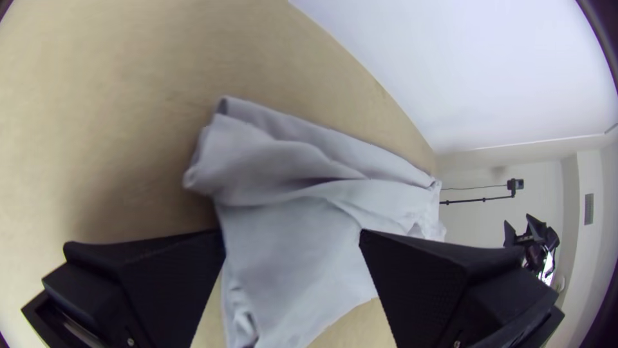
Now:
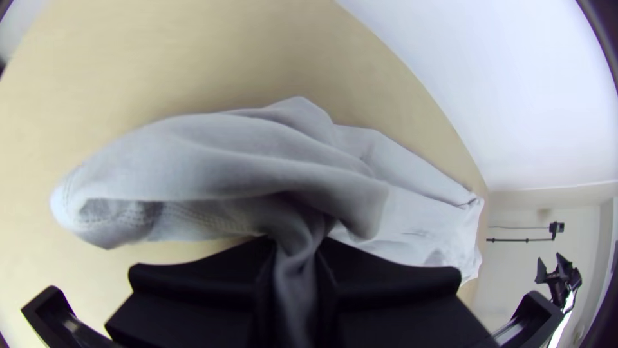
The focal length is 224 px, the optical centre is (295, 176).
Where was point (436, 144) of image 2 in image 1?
[353, 97]
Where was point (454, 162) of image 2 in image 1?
[387, 121]
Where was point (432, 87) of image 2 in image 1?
[347, 28]
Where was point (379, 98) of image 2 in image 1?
[222, 31]
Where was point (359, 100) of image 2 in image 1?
[170, 37]
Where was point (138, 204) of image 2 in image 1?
moved
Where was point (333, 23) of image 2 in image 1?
out of view
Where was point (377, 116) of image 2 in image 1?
[212, 56]
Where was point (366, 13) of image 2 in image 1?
out of view
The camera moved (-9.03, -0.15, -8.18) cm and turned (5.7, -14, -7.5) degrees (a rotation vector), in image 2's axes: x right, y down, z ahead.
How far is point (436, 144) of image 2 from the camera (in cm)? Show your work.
Match in image 1: (353, 97)
Lens distortion: too large to triangulate
Estimated depth ~ 28.8 cm
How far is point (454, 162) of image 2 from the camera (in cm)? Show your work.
Match in image 1: (387, 121)
Lens distortion: too large to triangulate
Estimated depth ~ 34.3 cm
